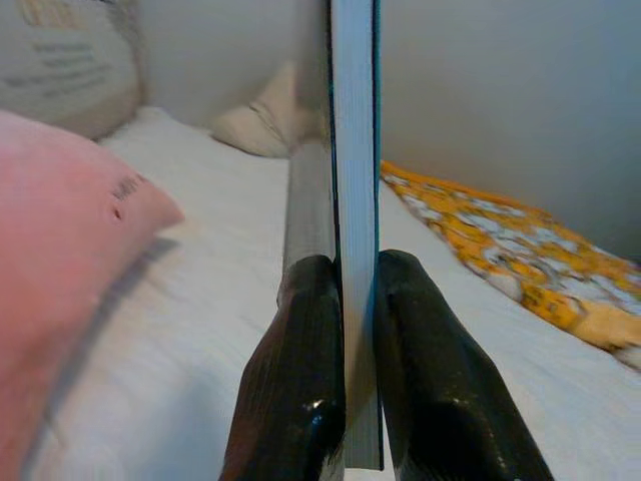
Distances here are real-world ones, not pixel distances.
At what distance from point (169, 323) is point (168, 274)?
9.0 centimetres

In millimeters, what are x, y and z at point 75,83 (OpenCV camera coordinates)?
(-431, -271, 709)

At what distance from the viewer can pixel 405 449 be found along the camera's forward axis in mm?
64

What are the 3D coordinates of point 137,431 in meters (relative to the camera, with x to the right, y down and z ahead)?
(-0.131, 0.139, 0.290)

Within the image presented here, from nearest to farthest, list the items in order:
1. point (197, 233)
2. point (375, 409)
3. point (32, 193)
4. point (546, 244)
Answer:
point (375, 409)
point (32, 193)
point (197, 233)
point (546, 244)

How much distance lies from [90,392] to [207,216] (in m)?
0.377

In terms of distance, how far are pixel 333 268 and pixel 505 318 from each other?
655 millimetres

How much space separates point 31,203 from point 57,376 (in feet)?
0.430

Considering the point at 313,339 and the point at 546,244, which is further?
the point at 546,244

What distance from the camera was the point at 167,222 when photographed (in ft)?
1.590

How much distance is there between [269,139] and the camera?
1.119 meters

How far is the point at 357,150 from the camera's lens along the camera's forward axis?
0.262 feet

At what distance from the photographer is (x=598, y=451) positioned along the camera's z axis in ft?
1.426

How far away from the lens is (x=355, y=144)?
0.261ft

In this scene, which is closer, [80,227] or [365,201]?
[365,201]

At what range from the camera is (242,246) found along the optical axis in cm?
59.8

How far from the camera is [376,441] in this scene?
0.292ft

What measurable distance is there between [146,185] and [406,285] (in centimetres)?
42.6

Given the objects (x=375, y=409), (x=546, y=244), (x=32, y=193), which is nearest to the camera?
(x=375, y=409)

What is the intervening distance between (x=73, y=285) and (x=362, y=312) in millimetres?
282

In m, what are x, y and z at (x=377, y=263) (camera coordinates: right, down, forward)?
(0.012, 0.005, 0.084)

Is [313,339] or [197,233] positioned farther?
[197,233]

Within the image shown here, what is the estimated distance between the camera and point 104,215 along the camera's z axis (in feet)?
1.157
